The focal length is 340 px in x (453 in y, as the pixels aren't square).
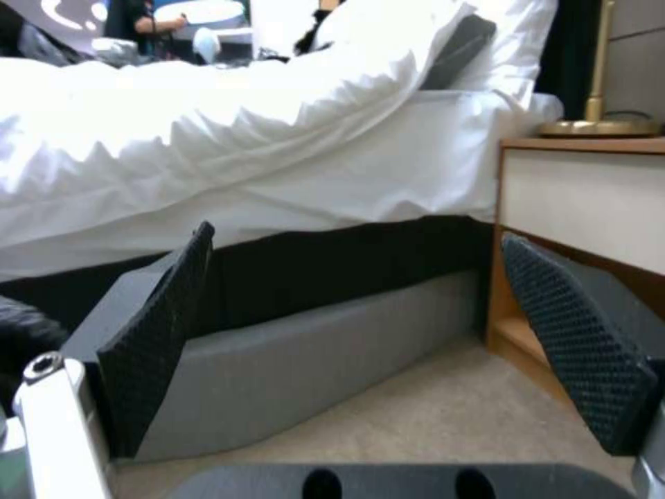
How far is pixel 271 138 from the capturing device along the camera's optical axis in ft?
1.836

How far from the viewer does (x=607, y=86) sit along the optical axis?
0.883 metres

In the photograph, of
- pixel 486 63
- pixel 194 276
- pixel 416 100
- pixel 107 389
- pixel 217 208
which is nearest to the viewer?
pixel 107 389

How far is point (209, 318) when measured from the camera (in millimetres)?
608

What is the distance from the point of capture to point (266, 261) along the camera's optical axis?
25.06 inches

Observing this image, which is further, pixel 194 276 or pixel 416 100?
pixel 416 100

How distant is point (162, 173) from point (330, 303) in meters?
0.370

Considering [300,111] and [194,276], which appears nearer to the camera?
[194,276]

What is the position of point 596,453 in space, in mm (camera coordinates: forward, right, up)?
(615, 483, -277)

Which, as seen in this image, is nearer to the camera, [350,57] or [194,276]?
[194,276]

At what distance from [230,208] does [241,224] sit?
0.029 metres

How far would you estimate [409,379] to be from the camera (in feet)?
2.647

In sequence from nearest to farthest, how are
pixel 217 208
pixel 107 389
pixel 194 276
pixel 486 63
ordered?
pixel 107 389 < pixel 194 276 < pixel 217 208 < pixel 486 63

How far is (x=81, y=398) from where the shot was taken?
6.8 centimetres

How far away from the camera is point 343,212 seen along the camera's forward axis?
0.664m

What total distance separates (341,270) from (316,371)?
0.165 meters

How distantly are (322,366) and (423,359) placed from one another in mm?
310

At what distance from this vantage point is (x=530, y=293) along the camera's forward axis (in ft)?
0.351

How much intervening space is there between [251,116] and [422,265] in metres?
0.489

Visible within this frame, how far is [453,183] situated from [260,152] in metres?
0.448

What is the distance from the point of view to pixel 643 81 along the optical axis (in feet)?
2.672

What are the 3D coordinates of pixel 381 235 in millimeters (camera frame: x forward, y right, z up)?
(746, 105, 27)

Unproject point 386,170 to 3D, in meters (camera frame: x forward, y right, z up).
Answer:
(0.699, 0.110, 0.127)
